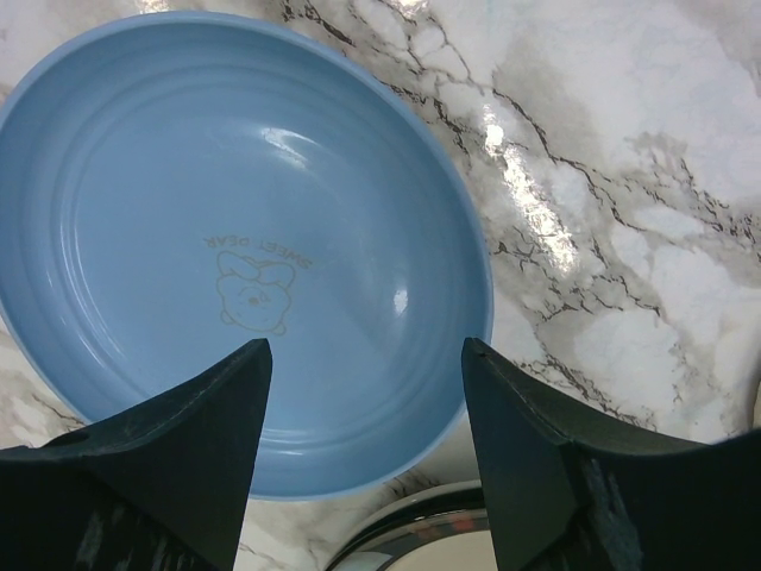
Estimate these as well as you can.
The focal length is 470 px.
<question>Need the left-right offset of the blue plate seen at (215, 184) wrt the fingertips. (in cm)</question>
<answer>5.9 centimetres to the left.</answer>
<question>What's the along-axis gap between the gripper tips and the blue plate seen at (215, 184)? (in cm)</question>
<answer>Approximately 6.8 centimetres.</answer>
